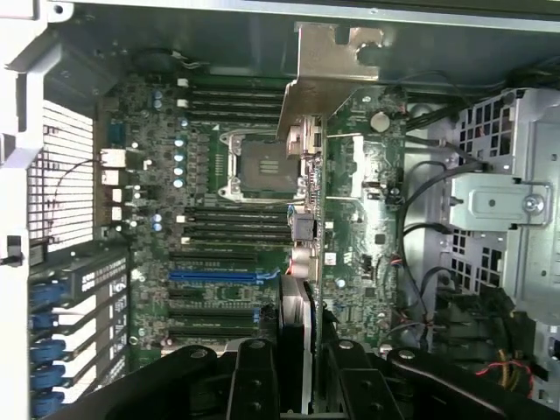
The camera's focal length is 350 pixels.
**Question:** Length of the silver bracket at column 488, row 201?
**Answer:** 88mm

**Question:** I'm about to grab the silver bracket at column 488, row 201. How wide is it?
**Answer:** 49mm

